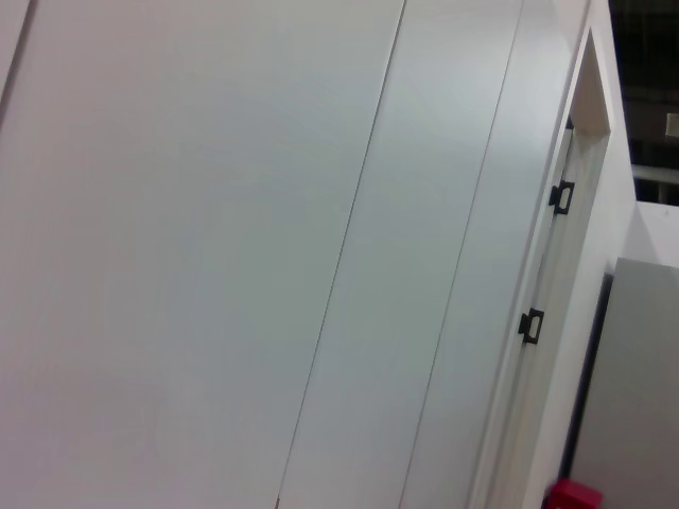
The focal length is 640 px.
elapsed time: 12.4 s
Let me know the depth of the white panelled wall near x=266, y=266. Answer: 0.55 metres
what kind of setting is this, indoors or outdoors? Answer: Indoors, beside a panelled wall
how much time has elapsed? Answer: 12.4 s
Say how far the point at x=557, y=370 is from the white panelled wall near x=266, y=266. Answer: 2.06 metres
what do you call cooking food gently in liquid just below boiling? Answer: Simmering
Which is further into the scene, the point at x=525, y=406 or the point at x=553, y=111? Answer: the point at x=525, y=406
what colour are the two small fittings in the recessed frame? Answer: Black
What distance is the point at x=296, y=160 from the camera at? Answer: 0.56 metres
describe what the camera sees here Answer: A tilted view of a pale panelled wall with thin seams, a recessed frame with two dark metal fittings on the right, and a grey panel and a bit of something red at the lower right.
